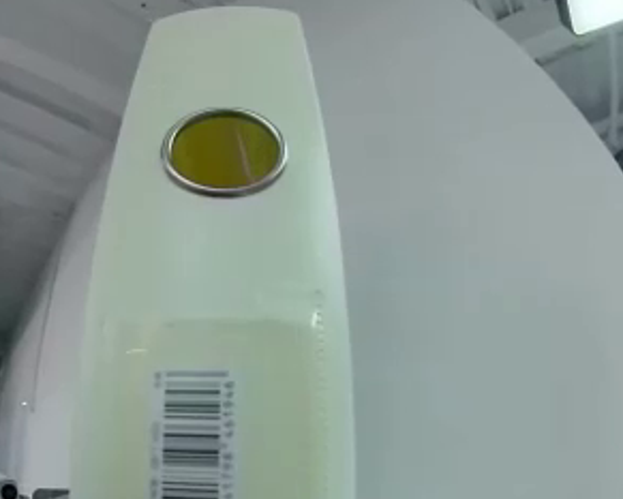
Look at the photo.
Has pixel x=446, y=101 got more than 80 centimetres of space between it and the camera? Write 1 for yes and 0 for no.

0

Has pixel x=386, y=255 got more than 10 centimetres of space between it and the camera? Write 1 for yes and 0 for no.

1

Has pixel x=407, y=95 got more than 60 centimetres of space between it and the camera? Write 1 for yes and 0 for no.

0

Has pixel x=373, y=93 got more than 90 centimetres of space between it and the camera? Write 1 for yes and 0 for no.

0

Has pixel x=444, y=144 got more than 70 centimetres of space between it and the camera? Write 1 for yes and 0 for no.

0

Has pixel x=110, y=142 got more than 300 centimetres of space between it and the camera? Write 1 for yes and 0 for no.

0

